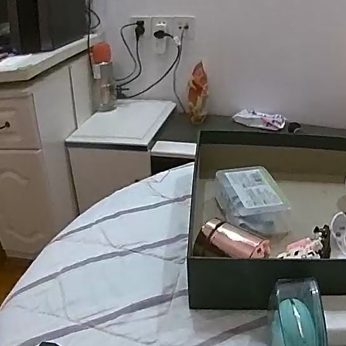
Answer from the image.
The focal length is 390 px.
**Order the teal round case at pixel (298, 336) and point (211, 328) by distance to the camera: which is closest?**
The teal round case at pixel (298, 336), by the look of it.

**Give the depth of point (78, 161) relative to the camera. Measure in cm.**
Around 133.8 centimeters.

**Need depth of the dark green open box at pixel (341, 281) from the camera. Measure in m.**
I'd estimate 0.277 meters.

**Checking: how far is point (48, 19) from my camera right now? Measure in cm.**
119.0 centimeters from the camera.

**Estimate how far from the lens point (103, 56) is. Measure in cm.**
141.1 centimeters.

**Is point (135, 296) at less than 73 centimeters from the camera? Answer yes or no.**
yes

